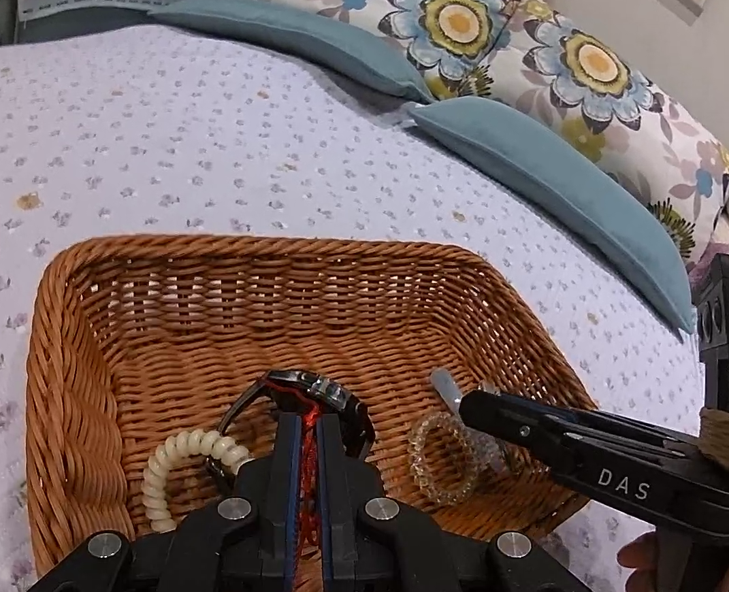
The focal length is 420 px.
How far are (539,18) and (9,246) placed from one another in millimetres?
1046

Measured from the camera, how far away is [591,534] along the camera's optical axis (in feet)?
0.759

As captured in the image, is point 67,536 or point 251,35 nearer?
point 67,536

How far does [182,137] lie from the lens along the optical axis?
398 millimetres

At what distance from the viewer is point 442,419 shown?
23.0cm

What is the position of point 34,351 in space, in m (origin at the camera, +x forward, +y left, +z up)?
(0.118, 0.120, -0.019)

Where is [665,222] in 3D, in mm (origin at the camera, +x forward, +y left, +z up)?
(724, -651, 163)

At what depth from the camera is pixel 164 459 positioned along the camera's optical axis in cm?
13.7

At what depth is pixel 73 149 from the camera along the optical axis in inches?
12.09

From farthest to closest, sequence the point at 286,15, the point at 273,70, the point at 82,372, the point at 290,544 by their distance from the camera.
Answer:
the point at 286,15 > the point at 273,70 > the point at 82,372 > the point at 290,544

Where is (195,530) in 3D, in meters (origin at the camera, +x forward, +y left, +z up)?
(0.064, 0.030, -0.043)

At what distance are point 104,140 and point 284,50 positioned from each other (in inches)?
19.82

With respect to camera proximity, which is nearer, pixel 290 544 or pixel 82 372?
pixel 290 544

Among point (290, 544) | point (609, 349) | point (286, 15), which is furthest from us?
point (286, 15)

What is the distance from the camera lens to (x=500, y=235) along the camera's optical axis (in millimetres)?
540

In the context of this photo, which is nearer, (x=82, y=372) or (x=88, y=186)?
(x=82, y=372)

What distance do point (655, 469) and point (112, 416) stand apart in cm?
21.8

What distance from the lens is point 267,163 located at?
16.92 inches

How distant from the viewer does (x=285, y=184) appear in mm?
402

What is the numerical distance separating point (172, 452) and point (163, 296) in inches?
3.53

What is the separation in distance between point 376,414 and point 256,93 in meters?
0.545

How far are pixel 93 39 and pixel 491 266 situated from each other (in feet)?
2.799

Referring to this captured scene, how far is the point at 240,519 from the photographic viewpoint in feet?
0.227
